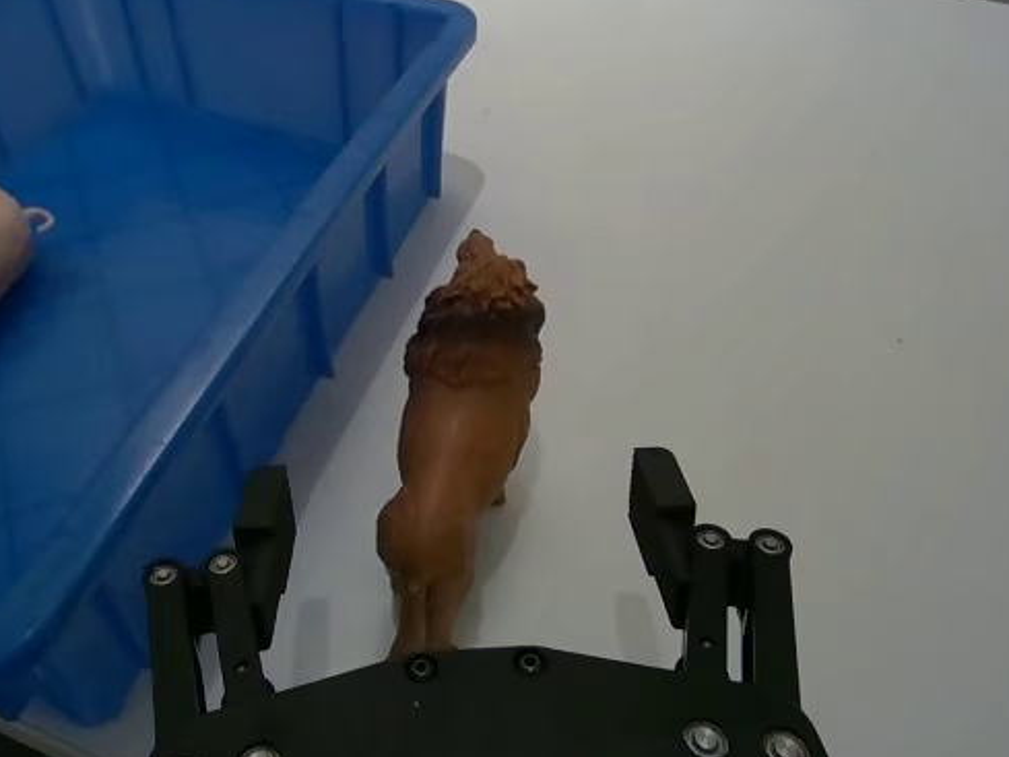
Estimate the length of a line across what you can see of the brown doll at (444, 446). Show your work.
Physical span ≈ 2.9 cm
Edges: (399, 439), (519, 459)
Apparent span = √((519 - 399)² + (459 - 439)²) = 122 px
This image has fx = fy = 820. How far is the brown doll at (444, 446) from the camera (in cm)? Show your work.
Depth = focal length × physical span / apparent span = 820 × 2.9 / 122 = 19.5 cm
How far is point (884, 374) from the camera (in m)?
0.271
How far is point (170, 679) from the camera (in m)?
0.128
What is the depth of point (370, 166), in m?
0.232
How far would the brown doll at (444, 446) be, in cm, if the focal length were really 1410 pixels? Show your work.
Depth = focal length × physical span / apparent span = 1410 × 2.9 / 122 = 33.5 cm
